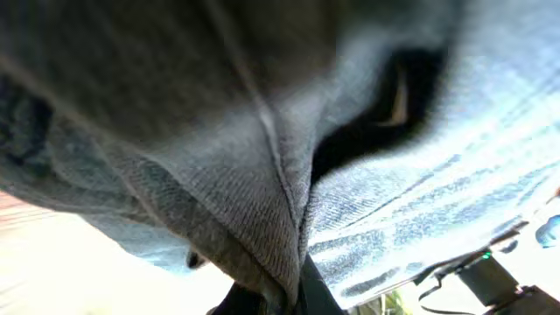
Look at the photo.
1. How should I move, left or right, to get my gripper in line with the fabric seen at (199,128)?
Left.
2. By how much should the gripper move forward to bring its tips level with the fabric seen at (199,128)? (in millimetres)
16 mm.
